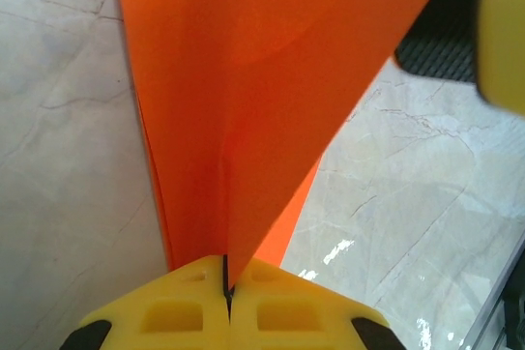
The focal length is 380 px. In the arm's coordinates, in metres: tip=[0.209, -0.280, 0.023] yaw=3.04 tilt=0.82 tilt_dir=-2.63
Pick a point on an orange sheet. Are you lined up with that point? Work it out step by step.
Orange sheet: pixel (219, 13)
Where the gripper would land, going straight down: (209, 269)
Gap right in the image ≈ -0.004 m
Gap up in the image ≈ 0.063 m
Image right, in the arm's axes = (cos(yaw), sin(yaw)) = (cos(3.04), sin(3.04)) = (-0.995, 0.101)
Image up, in the arm's axes = (-sin(yaw), cos(yaw)) = (-0.101, -0.995)
Move = gap right × image right + gap up × image up = -0.004 × (-0.995, 0.101) + 0.063 × (-0.101, -0.995) = (-0.002, -0.063) m
Goal = tip + move = (0.209, -0.280) + (-0.002, -0.063) = (0.207, -0.343) m
Length of the move = √((-0.002)² + (-0.063)²) = 0.063 m
Lined up (within 0.02 m)? 0.063 ≥ 0.02, so no
